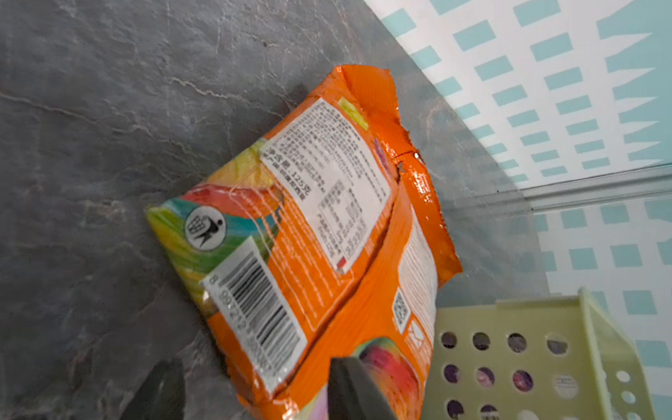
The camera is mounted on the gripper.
**Looking at this photo, is the point at [321, 178] or the point at [529, 392] farther from where the picture was taken?**
point at [529, 392]

**Depth to the point at [645, 331], please. (Unit: centimeters) A rough figure will do.**
67

**depth from camera for the basket at [541, 357]
(Unit: centimeters) A rough figure will do.**
21

**Work out which of the point at [285, 300] and the point at [591, 258] is closer to the camera.**
point at [285, 300]

**how far the basket at [541, 357] from the point at [645, 331]
(Unit: centimeters) A rough figure will do.**
57

**Range to the point at [308, 252]? (Unit: centimeters) A rough figure will do.**
13

**So how far away from us is the point at [181, 17] in this picture? (Unit: centimeters) A rough figure will do.**
13

